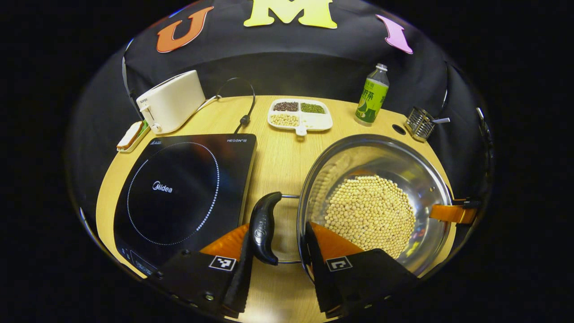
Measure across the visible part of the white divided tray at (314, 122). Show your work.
True span ~ 15.2 cm
Edges: (267, 115), (332, 119)
Span in pixels = sqrt((332 - 267)**2 + (119 - 115)**2) = 65 px
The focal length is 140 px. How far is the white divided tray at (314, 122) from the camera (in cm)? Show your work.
Depth = focal length * true span / span in pixels = 140 * 15.2 / 65 = 32.7 cm
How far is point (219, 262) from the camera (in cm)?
6.1
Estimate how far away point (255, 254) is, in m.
0.10
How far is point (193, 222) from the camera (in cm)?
12.2
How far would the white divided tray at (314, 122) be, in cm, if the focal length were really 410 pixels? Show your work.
Depth = focal length * true span / span in pixels = 410 * 15.2 / 65 = 95.9 cm
